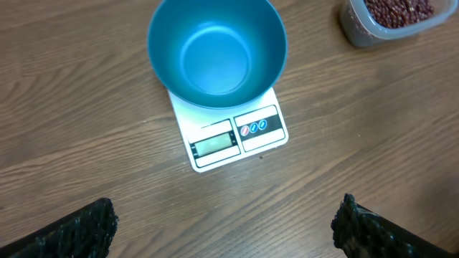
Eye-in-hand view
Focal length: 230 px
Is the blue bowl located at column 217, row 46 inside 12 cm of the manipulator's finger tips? no
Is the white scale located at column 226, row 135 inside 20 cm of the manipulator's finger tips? no
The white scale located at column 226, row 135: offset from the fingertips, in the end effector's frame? left: 0.4 cm, down: 8.6 cm, forward: 23.5 cm
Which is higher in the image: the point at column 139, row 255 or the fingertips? the fingertips
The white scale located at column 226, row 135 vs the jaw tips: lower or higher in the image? higher
